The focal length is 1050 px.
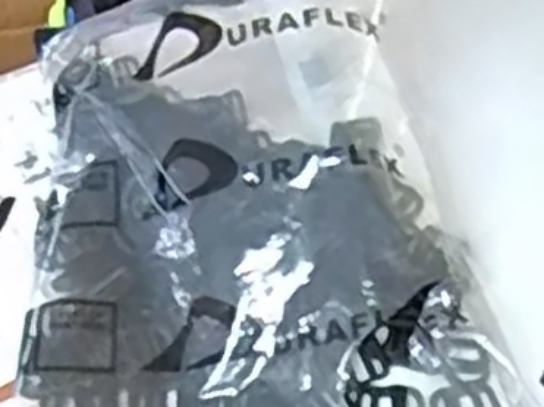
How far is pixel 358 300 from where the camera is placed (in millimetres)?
541

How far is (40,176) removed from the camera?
0.686 meters

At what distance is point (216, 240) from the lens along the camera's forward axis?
0.575 meters

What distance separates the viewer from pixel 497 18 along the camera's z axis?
2.575 ft

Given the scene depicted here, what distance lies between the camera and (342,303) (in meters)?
0.543

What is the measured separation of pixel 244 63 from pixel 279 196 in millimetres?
170

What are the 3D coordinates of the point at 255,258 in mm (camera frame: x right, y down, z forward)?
(-9, 30, 562)

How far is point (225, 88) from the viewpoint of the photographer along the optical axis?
0.706 metres

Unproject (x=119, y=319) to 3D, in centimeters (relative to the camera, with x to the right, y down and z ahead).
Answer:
(-8.4, 6.5, 57.5)

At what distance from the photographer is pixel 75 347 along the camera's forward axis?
570mm

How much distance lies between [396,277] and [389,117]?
0.564ft

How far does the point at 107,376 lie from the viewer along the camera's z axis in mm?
563

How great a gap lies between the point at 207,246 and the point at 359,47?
179mm

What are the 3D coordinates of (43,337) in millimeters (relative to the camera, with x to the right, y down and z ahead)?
(-126, 74, 573)

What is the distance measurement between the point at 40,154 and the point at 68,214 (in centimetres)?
9.9

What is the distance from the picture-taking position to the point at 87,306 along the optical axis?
58.1 cm
